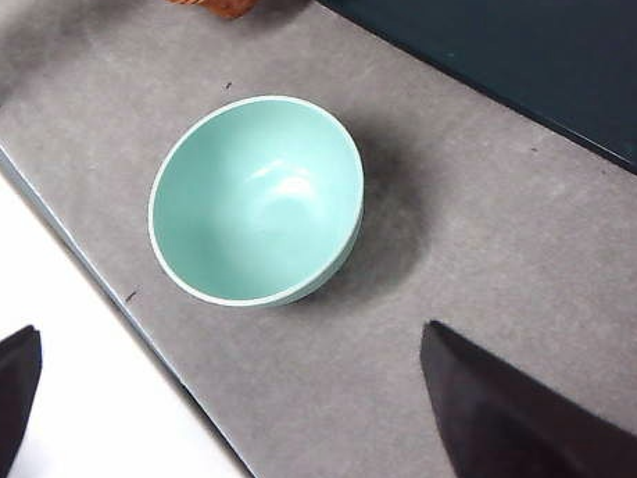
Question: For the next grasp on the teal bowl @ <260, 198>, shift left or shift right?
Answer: right

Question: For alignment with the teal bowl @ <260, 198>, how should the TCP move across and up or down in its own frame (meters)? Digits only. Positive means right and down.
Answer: 0.02, 0.07

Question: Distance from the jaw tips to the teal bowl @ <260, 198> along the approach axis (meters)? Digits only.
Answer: 0.25

